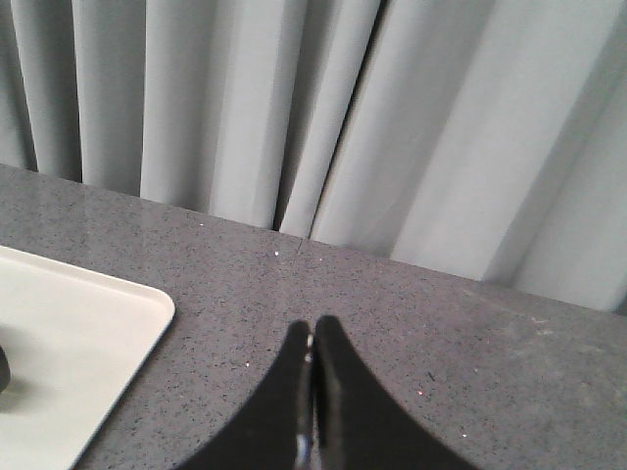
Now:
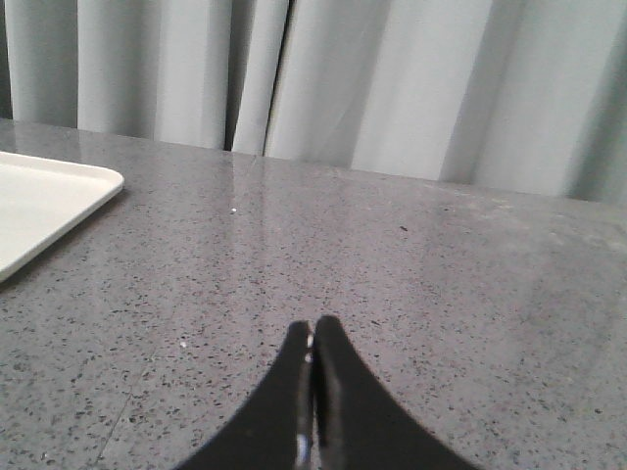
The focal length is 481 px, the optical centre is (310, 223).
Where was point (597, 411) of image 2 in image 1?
out of view
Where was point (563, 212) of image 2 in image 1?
[603, 342]
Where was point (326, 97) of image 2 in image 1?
[377, 190]
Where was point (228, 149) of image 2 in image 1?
[276, 228]
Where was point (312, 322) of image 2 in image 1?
on the gripper
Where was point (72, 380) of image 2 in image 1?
out of view
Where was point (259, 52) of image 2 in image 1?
[314, 149]
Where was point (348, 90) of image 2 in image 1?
[400, 182]
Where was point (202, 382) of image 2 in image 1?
out of view
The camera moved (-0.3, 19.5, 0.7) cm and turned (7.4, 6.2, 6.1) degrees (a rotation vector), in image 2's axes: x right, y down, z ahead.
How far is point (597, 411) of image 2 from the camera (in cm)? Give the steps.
Match in image 1: out of view, so can't triangulate
Estimated depth ≈ 26.0 cm
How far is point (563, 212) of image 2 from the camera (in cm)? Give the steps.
Match in image 1: (603, 342)
Lens distortion: small
Without the rotation = (603, 342) rotated by (-7.4, -6.2, -6.1) degrees = (558, 372)
Shift in y = 372 − 212 = 160 px
Pixels from centre = 372 − 223 = 149 px
Depth = (focal length × move down − pixels from centre × move ahead) ÷ shift = (481 × 19.5 − 149 × 0.7) ÷ 160 = (9379.5 − 104.3) ÷ 160 = 9275.2 ÷ 160 = 58.0 cm
